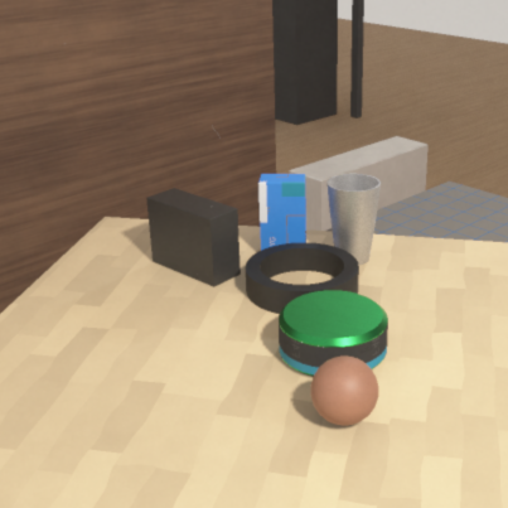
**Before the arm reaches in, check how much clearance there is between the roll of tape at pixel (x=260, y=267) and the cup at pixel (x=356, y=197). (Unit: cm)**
1.0

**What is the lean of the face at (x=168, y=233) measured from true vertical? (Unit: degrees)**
0

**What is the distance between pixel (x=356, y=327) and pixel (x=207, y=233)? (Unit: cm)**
18.7

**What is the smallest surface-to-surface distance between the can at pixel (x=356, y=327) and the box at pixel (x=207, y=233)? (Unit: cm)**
11.2

